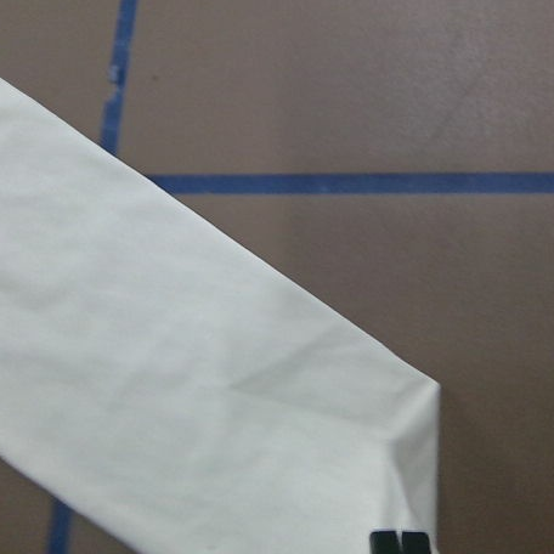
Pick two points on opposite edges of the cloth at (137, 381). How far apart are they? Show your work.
Actual size ≈ 13.6 cm
Endpoints: (57, 495), (235, 243)
Apparent size = √((235 − 57)² + (495 − 243)²) = 309 px
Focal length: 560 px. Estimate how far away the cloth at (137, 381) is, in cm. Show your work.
Depth = focal length × actual size ÷ apparent size = 560 × 13.6 ÷ 309 = 24.6 cm
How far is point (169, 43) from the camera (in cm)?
29.4
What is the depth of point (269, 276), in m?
0.26
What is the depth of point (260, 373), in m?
0.25
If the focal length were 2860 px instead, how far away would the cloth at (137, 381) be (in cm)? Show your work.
Depth = focal length × actual size ÷ apparent size = 2860 × 13.6 ÷ 309 = 125.9 cm
